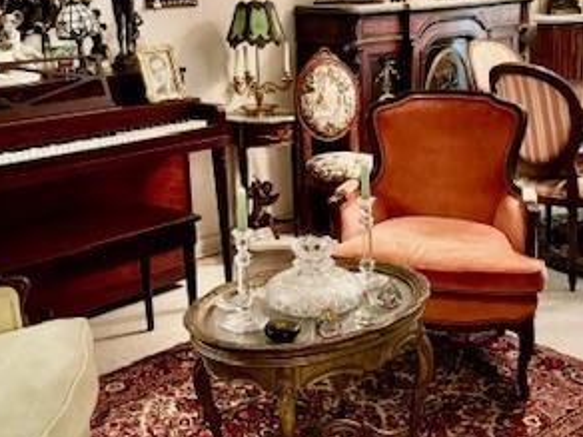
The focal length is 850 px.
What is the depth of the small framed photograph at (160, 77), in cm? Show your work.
Edges: (153, 45), (167, 100)
True span ≈ 25.3 cm
Apparent span = √((167 - 153)² + (100 - 45)²) = 57 px
Depth = focal length × true span / apparent span = 850 × 25.3 / 57 = 377.3 cm
